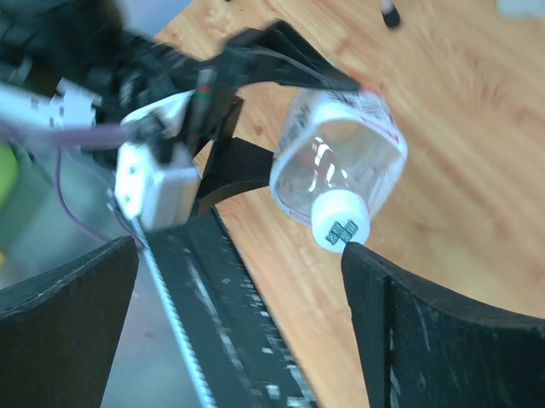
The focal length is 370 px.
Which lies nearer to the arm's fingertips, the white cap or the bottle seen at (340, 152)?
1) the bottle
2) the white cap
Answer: 2) the white cap
